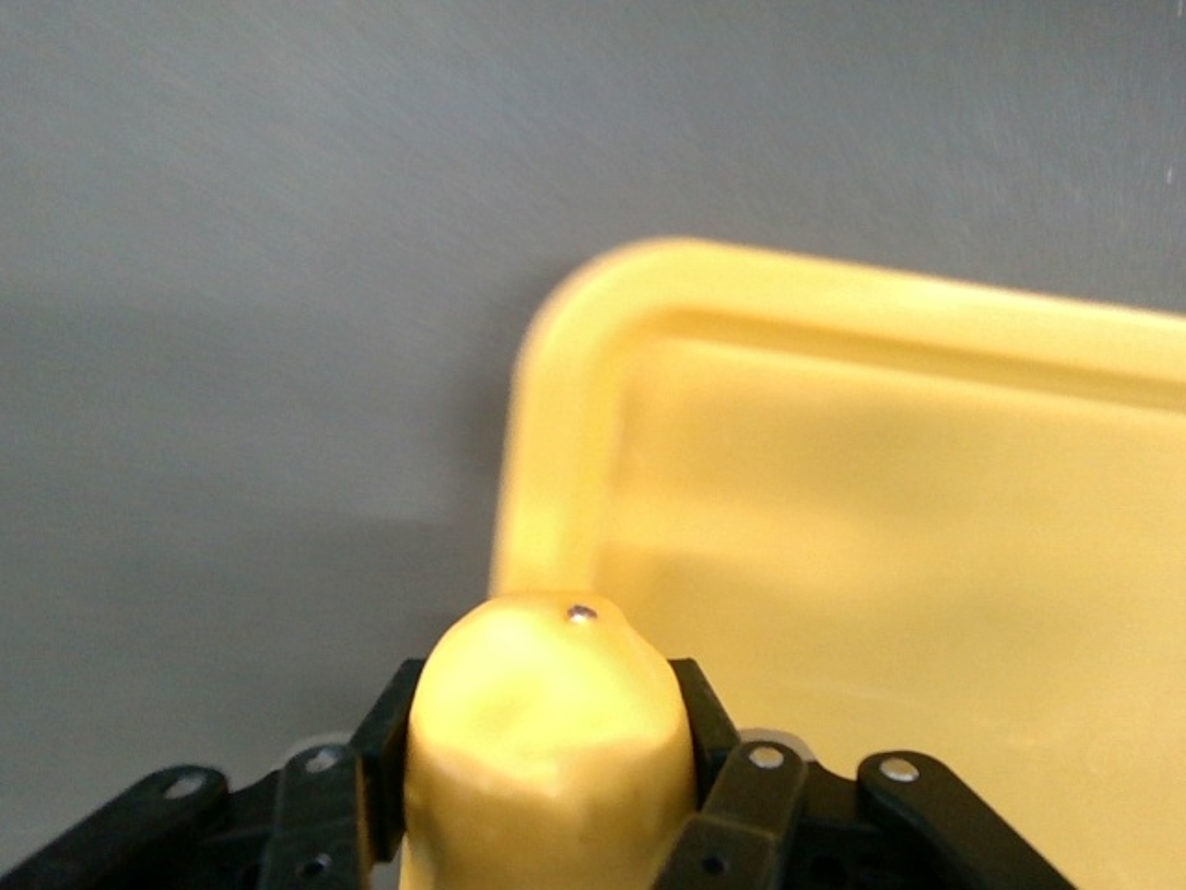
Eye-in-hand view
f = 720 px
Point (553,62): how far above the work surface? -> It's 0.0 cm up.
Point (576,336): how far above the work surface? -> It's 2.6 cm up.
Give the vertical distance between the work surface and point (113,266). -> It's 0.0 cm up.
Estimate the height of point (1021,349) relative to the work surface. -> Its height is 1.8 cm.
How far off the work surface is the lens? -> It's 19.3 cm up.
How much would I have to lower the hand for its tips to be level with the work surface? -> The drop is 5.0 cm.
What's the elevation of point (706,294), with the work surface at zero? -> It's 2.3 cm up.
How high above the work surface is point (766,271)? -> Its height is 2.5 cm.
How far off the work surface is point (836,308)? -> It's 2.3 cm up.
